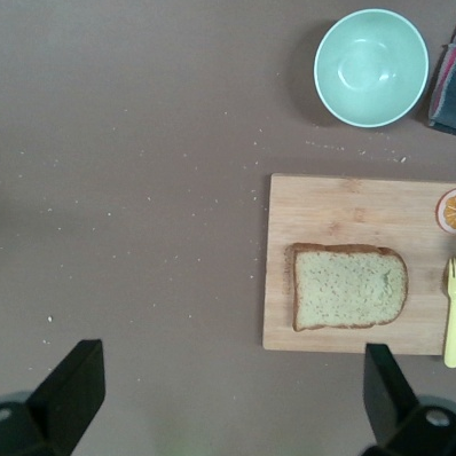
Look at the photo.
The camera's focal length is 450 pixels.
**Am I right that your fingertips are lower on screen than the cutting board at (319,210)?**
Yes.

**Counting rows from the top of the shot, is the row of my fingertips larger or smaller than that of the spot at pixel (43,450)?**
Smaller.

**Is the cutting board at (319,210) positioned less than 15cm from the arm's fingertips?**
No.

